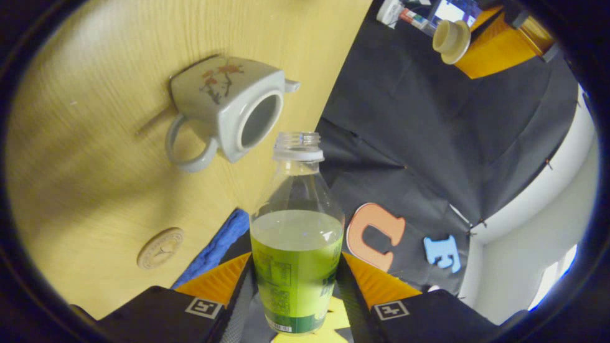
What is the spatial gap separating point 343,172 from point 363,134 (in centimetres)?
28.3

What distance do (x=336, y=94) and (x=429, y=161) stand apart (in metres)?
0.627

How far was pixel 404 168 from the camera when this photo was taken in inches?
36.13

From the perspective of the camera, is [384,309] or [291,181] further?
[291,181]

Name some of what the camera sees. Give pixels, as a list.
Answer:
- uncapped water bottle (297,239)
- white teapot (230,108)
- wooden table (106,33)
- cream lid (451,40)
- round coaster (159,248)

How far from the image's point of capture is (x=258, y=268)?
4.27 inches

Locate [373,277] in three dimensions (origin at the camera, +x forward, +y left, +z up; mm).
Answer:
(95, -39, -66)

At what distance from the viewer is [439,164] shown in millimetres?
949

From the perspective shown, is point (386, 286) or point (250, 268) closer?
point (386, 286)

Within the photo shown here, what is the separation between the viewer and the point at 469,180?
0.931m

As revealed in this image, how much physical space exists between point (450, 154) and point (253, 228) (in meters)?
1.195

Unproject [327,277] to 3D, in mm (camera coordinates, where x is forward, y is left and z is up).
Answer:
(108, -15, -73)

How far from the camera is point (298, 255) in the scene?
0.096 m

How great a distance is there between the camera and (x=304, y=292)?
103 millimetres

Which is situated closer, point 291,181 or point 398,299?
point 398,299

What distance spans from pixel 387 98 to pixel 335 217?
3.251 ft

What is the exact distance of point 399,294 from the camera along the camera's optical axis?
7.5 cm

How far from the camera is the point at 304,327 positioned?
0.364ft
